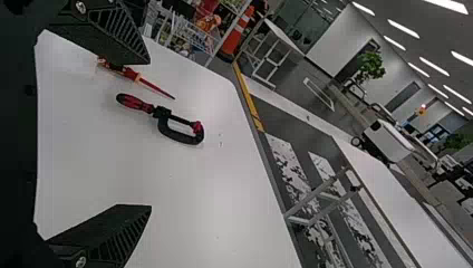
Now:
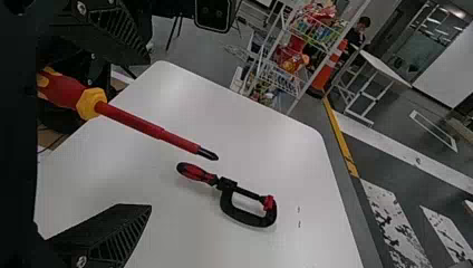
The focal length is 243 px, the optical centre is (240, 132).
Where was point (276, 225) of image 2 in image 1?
[203, 143]
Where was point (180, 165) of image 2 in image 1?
[119, 96]
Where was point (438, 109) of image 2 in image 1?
[324, 78]
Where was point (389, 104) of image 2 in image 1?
[288, 71]
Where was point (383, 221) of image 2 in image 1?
[281, 164]
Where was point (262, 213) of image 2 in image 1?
[193, 134]
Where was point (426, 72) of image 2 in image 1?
[316, 45]
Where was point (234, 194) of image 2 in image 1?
[169, 120]
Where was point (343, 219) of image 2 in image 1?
[251, 142]
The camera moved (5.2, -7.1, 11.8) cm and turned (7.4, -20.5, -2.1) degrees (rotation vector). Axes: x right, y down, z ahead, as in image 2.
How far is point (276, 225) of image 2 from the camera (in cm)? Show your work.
Same point in image 1: (203, 143)
Lens distortion: small
Corrected for the turn = (203, 143) rotated by (-7.4, 20.5, 2.1) degrees = (290, 176)
Disparity in y = 176 - 225 = -49 px
Pixels from centre = 176 - 132 = 44 px
Depth = (focal length * move down - pixels from centre * move ahead) / disparity = (243 * (-7.1) - 44 * 11.8) / (-49) = (-1725.3 - 519.2) / (-49) = -2244.5 / (-49) = 45.8 cm
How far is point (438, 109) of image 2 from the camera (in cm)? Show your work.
Same point in image 1: (324, 78)
Lens distortion: small
Corrected for the turn = (324, 78) rotated by (-7.4, 20.5, 2.1) degrees = (439, 108)
Disparity in x = 439 - 438 = 1 px, too small to triangulate
Depth by eye ≈ 653.5 cm
